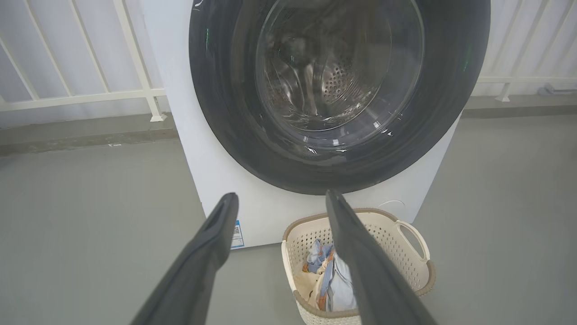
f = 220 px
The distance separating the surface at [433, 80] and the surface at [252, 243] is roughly 0.539 metres.
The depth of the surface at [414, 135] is 0.433 metres.
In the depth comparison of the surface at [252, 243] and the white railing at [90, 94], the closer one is the surface at [252, 243].
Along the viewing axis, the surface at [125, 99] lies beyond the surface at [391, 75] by 0.710 metres.
